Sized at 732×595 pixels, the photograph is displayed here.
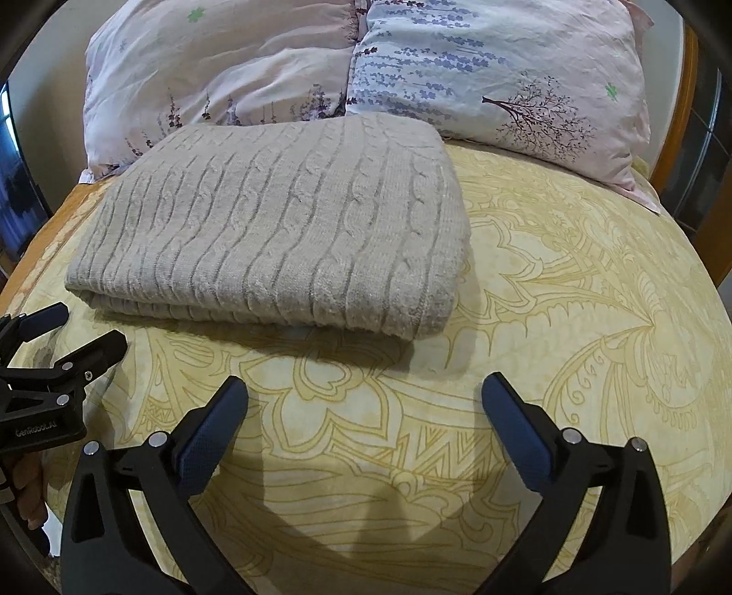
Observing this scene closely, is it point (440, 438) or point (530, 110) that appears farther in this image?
point (530, 110)

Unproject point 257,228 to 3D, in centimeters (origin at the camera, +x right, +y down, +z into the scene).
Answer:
(-4.7, -3.0, 11.5)

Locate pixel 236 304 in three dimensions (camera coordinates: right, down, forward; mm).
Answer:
(-51, 3, 103)

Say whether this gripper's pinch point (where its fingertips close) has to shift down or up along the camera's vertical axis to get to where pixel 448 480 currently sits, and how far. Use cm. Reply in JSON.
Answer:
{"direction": "down", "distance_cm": 3.2}

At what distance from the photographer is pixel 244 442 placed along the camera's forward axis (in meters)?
0.094

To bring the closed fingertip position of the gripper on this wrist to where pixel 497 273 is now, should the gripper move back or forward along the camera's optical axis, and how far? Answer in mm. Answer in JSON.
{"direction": "forward", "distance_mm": 20}

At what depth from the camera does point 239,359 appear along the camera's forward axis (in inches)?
4.64

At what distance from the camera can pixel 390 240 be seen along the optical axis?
10.3 centimetres

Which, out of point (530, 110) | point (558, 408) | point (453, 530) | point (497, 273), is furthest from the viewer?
point (530, 110)

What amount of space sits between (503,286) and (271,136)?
6.82 inches

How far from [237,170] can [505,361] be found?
164 millimetres

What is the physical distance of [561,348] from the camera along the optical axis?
119 millimetres

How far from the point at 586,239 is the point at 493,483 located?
200 millimetres

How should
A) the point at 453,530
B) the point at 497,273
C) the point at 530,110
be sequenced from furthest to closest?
the point at 530,110 > the point at 497,273 > the point at 453,530

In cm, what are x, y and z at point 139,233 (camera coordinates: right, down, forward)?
(-12.8, -3.6, 11.8)

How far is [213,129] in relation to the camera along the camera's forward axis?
18.0 cm

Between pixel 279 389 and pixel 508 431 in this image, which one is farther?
pixel 279 389

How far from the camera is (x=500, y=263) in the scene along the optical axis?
155mm

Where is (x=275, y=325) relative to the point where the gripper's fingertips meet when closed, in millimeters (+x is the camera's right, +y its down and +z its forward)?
(-44, -23, 0)

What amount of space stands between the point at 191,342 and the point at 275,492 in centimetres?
8.4

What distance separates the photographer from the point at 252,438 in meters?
0.096

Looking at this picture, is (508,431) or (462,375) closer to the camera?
(508,431)

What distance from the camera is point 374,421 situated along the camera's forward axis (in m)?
0.102

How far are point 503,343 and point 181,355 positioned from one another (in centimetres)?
15.8

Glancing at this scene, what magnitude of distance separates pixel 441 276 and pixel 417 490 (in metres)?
0.078

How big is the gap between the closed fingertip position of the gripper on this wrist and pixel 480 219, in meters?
0.131

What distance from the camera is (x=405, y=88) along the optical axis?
0.229 meters
